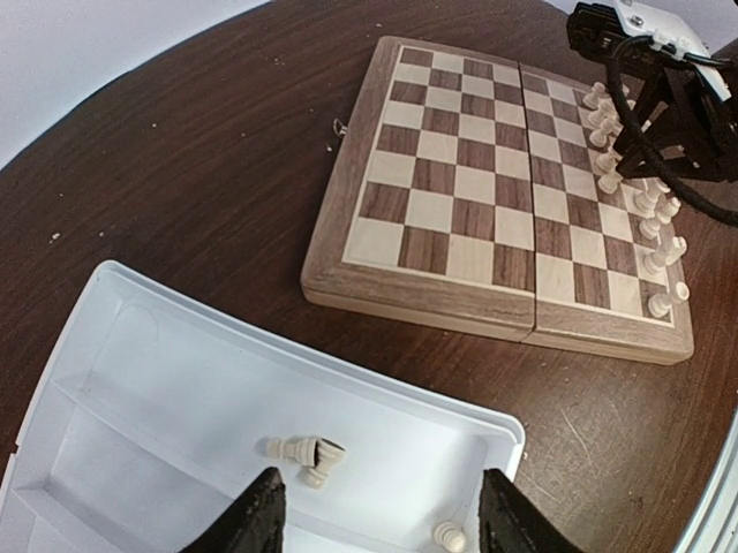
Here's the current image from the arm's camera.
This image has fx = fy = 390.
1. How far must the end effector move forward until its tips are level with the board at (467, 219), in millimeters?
183 millimeters ahead.
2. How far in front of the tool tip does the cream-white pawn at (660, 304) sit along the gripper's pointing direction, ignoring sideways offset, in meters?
0.138 meters or so.
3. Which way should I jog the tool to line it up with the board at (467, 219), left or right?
That's right.
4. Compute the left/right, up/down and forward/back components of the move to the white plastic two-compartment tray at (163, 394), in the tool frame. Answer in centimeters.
In gripper coordinates, the offset from the fingertips to the white plastic two-compartment tray at (163, 394) is 13.7 centimeters left, 6.0 centimeters down and 10.0 centimeters forward.
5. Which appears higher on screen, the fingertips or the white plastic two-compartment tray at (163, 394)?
In the image, the white plastic two-compartment tray at (163, 394) appears higher than the fingertips.
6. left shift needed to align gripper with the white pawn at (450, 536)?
No.
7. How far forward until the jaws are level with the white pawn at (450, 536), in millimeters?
Approximately 40 millimeters.
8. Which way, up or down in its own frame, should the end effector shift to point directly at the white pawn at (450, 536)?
To aim directly at the white pawn at (450, 536), the end effector must shift, in its own frame, down.
